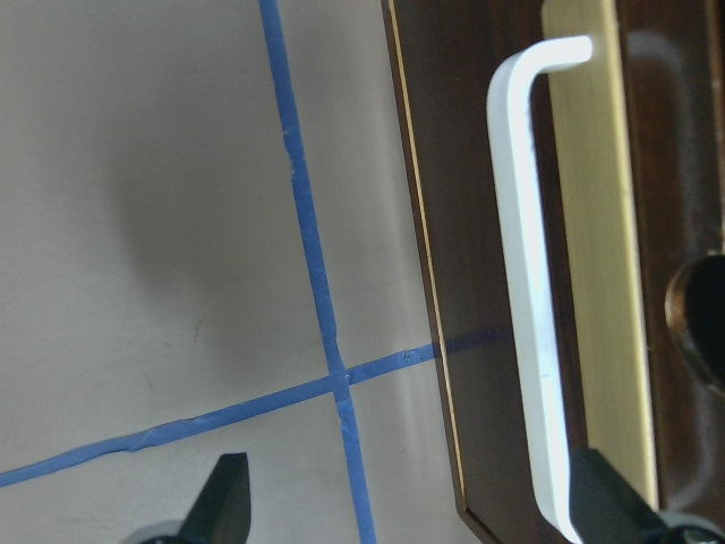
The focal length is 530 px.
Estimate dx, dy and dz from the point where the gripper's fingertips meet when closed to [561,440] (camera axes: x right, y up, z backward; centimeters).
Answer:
(5.3, 0.2, -1.4)

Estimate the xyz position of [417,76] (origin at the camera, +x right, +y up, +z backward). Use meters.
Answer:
(0.027, 0.103, -0.274)

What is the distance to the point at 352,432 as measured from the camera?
31.9 centimetres

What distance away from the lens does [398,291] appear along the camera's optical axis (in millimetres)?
319

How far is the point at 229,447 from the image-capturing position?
29.5 cm

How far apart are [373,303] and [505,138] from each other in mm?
171

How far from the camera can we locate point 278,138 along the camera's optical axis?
0.287 meters

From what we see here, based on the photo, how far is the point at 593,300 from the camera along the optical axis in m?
0.176

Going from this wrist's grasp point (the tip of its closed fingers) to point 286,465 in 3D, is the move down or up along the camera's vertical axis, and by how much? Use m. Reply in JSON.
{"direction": "down", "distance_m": 0.054}

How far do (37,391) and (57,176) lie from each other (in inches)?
4.21

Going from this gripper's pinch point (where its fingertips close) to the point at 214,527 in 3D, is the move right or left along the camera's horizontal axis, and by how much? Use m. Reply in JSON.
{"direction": "left", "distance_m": 0.045}

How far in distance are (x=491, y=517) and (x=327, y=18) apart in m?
0.295

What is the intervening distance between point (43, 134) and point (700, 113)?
268mm

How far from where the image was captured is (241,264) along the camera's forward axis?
287mm

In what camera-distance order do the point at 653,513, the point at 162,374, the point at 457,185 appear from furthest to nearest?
the point at 162,374, the point at 457,185, the point at 653,513

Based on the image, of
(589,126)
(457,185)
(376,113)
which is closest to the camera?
(589,126)

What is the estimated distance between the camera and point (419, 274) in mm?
323

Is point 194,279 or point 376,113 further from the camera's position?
point 376,113

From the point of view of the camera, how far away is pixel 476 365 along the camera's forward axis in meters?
0.278

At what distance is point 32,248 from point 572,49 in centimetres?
24.9

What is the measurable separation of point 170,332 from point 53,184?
3.62 inches

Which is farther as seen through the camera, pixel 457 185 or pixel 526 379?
pixel 457 185

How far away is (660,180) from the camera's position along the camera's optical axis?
14.6cm

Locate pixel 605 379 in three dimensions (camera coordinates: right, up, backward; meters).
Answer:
(0.082, -0.036, -0.178)

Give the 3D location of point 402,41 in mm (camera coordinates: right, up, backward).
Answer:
(20, 125, -282)

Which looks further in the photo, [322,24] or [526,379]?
[322,24]

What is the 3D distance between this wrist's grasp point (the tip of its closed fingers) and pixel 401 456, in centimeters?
18.1
